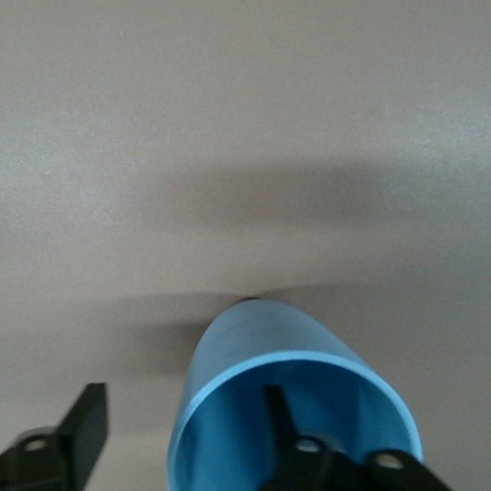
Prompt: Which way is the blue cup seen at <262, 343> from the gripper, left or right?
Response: right

